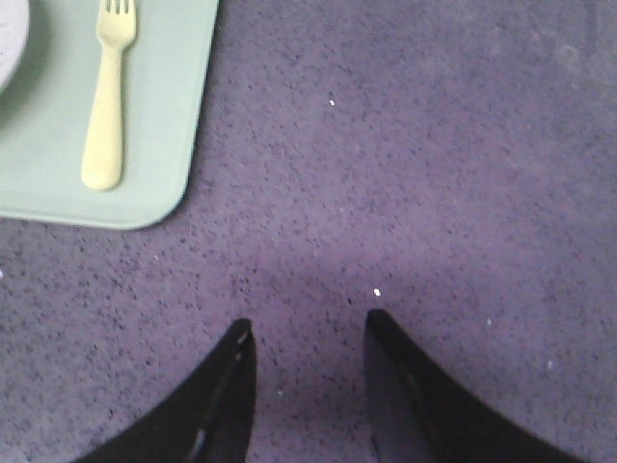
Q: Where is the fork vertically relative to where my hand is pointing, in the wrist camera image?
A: up 80 mm
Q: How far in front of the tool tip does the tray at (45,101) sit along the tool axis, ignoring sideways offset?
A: 215 mm
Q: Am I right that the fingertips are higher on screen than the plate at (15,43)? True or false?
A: false
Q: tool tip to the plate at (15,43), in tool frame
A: left 184 mm / up 69 mm / forward 216 mm
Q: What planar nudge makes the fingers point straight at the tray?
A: left 171 mm / up 34 mm
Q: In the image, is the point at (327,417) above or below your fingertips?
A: below
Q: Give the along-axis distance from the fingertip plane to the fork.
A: 261 mm
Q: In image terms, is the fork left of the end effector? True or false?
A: true
